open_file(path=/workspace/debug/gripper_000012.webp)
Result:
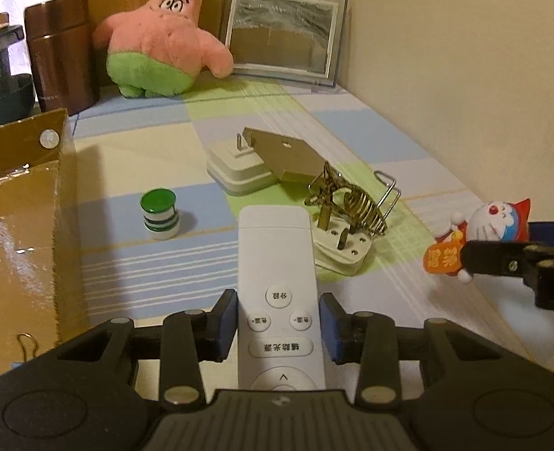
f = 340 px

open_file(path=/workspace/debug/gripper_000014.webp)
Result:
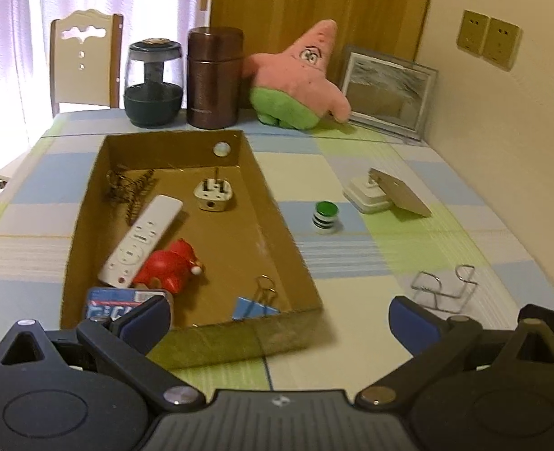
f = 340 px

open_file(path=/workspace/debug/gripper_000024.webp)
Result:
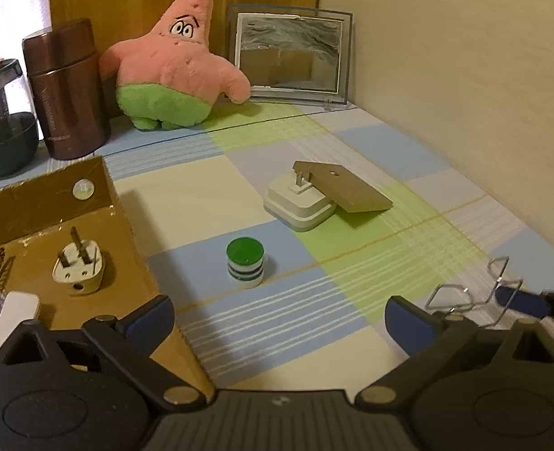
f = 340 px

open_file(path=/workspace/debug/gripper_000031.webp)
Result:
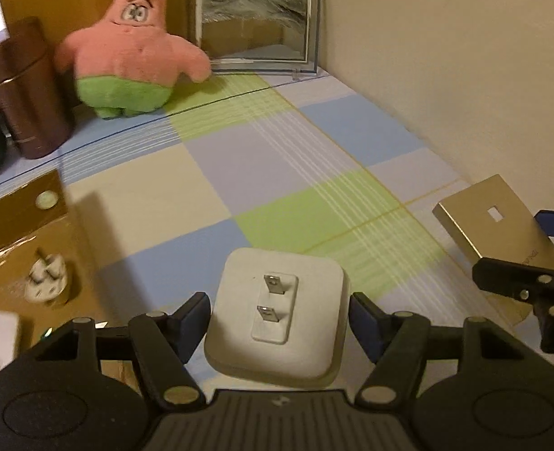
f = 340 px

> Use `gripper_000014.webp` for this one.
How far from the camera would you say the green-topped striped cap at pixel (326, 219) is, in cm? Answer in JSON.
{"estimate_cm": 42.5}
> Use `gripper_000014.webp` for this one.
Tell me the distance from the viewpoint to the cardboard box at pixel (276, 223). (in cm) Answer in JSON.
{"estimate_cm": 36.7}
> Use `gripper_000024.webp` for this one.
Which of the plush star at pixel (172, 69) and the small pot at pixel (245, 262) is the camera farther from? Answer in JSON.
{"estimate": "plush star"}
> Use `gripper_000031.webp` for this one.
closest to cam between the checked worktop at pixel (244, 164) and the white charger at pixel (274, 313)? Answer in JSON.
{"estimate": "white charger"}
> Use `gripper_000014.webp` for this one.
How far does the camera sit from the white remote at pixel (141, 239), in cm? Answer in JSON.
{"estimate_cm": 36.1}
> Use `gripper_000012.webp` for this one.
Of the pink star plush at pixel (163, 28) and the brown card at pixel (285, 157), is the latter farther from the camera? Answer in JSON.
{"estimate": false}
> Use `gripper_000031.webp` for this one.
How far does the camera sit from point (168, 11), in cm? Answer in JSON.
{"estimate_cm": 45.7}
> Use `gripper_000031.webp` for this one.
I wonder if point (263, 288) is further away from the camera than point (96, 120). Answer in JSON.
{"estimate": false}
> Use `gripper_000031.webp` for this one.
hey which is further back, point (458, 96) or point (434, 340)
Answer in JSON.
{"estimate": "point (458, 96)"}
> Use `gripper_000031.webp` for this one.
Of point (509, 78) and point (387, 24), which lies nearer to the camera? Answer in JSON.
{"estimate": "point (509, 78)"}
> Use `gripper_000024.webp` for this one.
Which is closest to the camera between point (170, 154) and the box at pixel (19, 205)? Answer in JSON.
{"estimate": "box at pixel (19, 205)"}
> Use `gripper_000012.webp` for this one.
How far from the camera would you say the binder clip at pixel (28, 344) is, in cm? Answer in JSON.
{"estimate_cm": 18.2}
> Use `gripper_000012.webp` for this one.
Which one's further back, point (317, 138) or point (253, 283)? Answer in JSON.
{"estimate": "point (317, 138)"}
